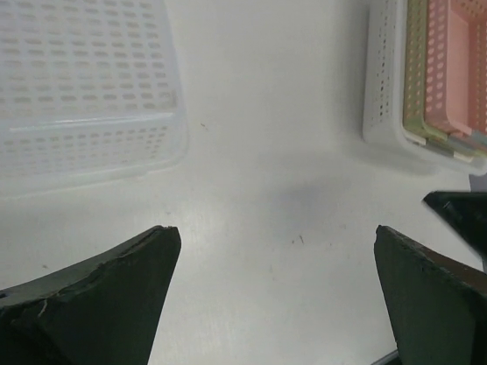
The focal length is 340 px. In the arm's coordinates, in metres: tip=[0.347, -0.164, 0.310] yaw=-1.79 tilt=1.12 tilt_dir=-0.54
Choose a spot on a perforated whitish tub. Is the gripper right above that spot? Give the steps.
Perforated whitish tub: pixel (88, 110)
Going straight down, the gripper lands at: (138, 238)
Error right in the picture ≈ -0.066 m
Error up in the picture ≈ 0.104 m
Picture right, in the arm's axes = (cos(yaw), sin(yaw)) = (cos(-1.79), sin(-1.79)) = (-0.217, -0.976)
Picture up, in the arm's axes = (-sin(yaw), cos(yaw)) = (0.976, -0.217)
Move = error right × picture right + error up × picture up = -0.066 × (-0.217, -0.976) + 0.104 × (0.976, -0.217) = (0.116, 0.042) m
Goal = tip + move = (0.347, -0.164) + (0.116, 0.042) = (0.463, -0.122) m
Length of the move = √(0.116² + 0.042²) = 0.123 m
Lined up (within 0.02 m)? 0.123 ≥ 0.02, so no
